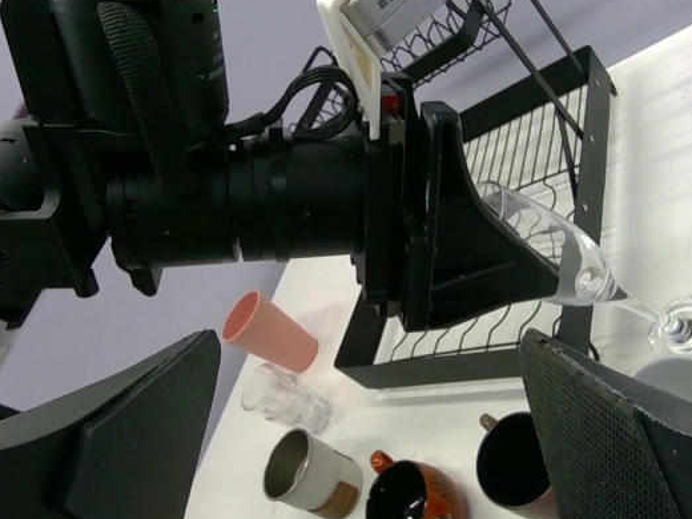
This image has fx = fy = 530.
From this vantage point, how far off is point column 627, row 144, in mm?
558 millimeters
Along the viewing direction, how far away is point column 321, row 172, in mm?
212 millimeters
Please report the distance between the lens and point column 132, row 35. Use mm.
171 millimeters
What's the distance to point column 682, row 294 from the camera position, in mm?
415 millimeters
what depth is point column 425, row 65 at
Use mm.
459 millimeters
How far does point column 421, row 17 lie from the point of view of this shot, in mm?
183 millimeters
